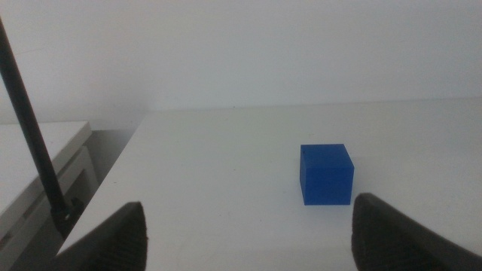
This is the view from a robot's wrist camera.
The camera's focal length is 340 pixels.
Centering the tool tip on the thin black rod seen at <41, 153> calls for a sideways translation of 25.6 centimeters left.
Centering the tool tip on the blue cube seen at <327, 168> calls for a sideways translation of 8.8 centimeters right.
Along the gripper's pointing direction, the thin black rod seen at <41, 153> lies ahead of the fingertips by 29.7 centimeters.
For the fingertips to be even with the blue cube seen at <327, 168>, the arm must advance 22.6 centimeters.
